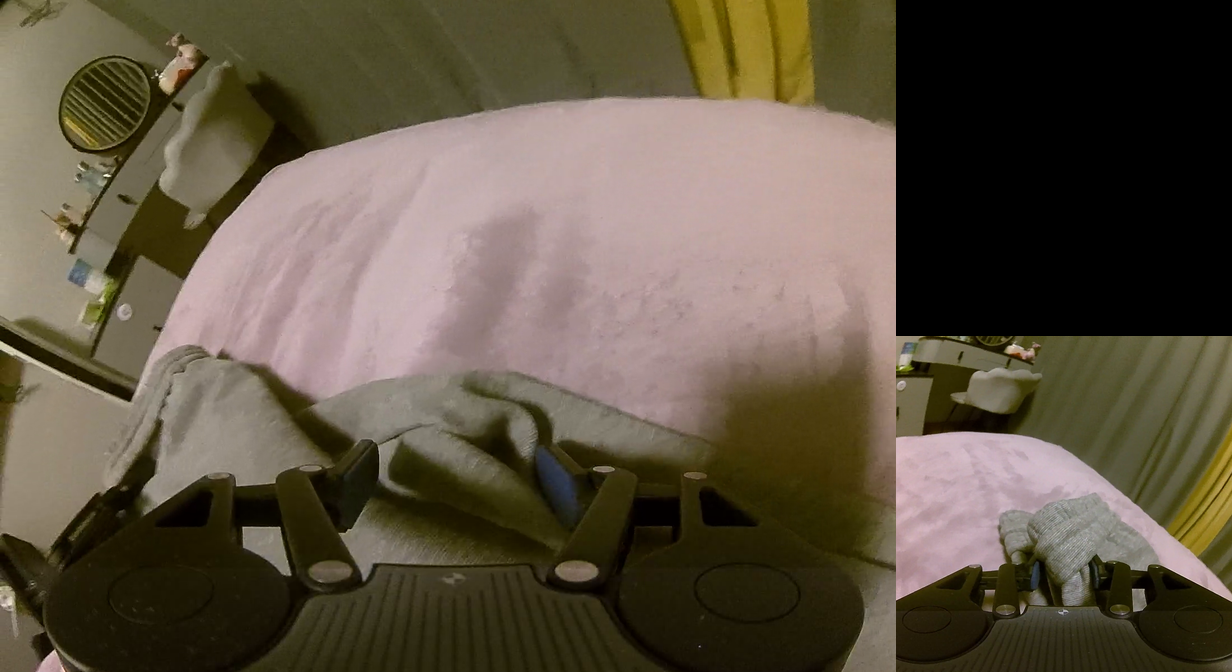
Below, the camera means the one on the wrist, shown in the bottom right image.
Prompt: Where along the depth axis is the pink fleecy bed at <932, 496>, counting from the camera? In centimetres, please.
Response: About 19.0 cm.

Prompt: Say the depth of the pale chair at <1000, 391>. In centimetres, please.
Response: That's 100.6 cm.

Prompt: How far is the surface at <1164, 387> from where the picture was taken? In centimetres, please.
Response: 84.6 cm from the camera.

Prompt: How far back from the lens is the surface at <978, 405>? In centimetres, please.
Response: Roughly 105.5 cm.

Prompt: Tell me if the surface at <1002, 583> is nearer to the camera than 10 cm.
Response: Yes.

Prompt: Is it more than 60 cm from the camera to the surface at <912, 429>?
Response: Yes.

